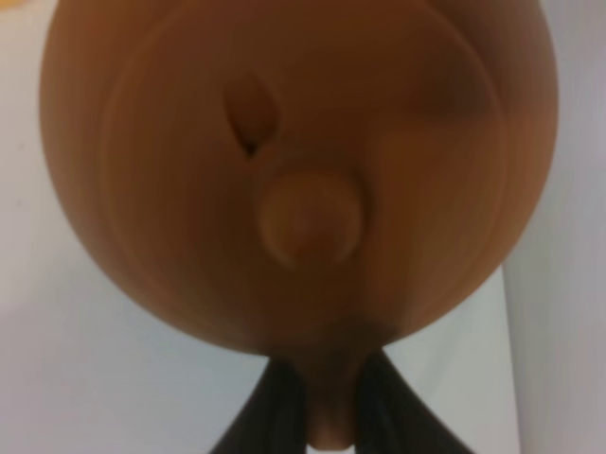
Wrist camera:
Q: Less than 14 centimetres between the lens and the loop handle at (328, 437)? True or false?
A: True.
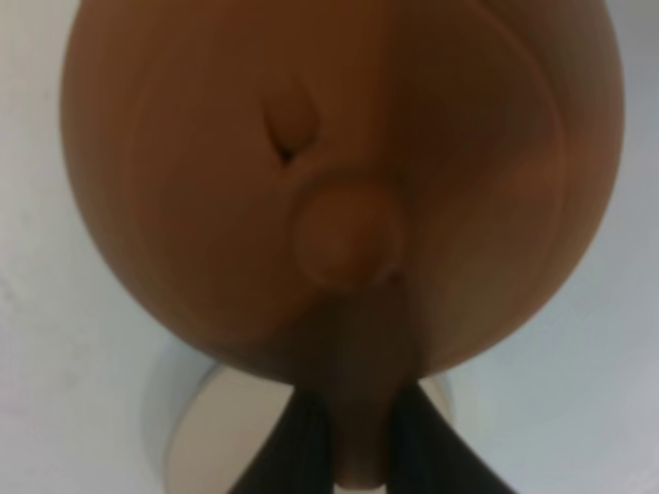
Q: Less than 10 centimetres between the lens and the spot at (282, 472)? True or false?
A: True.
